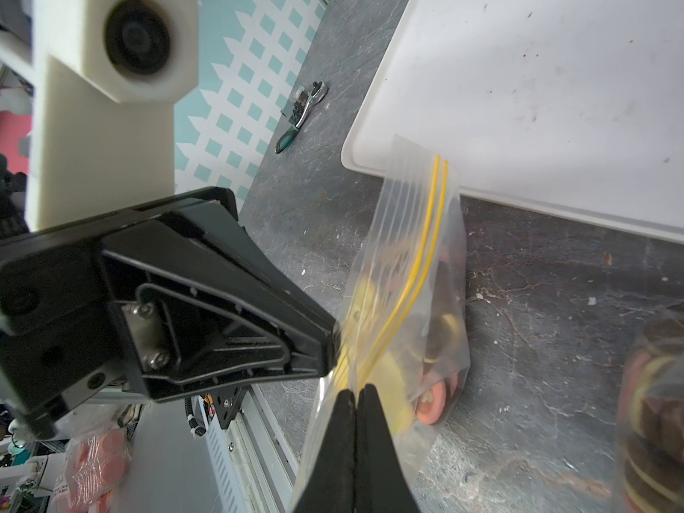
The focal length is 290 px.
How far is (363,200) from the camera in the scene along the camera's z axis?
343mm

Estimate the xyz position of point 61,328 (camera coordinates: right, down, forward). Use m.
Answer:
(-0.096, 0.023, 0.103)

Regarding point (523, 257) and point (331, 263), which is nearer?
point (523, 257)

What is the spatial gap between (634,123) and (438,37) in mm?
235

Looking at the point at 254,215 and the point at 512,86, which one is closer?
the point at 512,86

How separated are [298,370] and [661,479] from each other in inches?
5.16

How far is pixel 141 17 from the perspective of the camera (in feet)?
0.302

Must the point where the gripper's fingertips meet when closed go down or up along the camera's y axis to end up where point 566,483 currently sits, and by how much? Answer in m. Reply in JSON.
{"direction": "down", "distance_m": 0.063}

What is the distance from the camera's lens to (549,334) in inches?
6.74

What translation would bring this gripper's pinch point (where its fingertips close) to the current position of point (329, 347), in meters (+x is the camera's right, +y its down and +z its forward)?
(-0.009, -0.018, 0.008)

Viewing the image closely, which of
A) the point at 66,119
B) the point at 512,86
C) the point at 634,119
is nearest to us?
the point at 66,119

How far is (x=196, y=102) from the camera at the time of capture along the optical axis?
632 millimetres

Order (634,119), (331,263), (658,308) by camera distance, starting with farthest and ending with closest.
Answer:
(331,263) → (634,119) → (658,308)

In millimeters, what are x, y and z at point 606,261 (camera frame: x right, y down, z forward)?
(154, 3, 161)

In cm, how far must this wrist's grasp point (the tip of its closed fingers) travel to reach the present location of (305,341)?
2.7

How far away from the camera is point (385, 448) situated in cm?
7.0

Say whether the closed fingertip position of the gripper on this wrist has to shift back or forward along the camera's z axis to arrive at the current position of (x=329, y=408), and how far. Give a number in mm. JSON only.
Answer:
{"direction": "forward", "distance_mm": 39}

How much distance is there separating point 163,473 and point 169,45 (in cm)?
65.0

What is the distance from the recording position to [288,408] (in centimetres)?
33.3

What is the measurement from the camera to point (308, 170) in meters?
0.469

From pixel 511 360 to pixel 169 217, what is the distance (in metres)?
0.203

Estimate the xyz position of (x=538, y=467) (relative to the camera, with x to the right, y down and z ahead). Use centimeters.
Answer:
(11.0, 11.0, 15.9)

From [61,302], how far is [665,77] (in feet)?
1.030

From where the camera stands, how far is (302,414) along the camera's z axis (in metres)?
0.313

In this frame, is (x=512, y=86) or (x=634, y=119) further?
(x=512, y=86)

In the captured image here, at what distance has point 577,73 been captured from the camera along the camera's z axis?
0.647ft

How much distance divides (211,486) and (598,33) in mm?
600
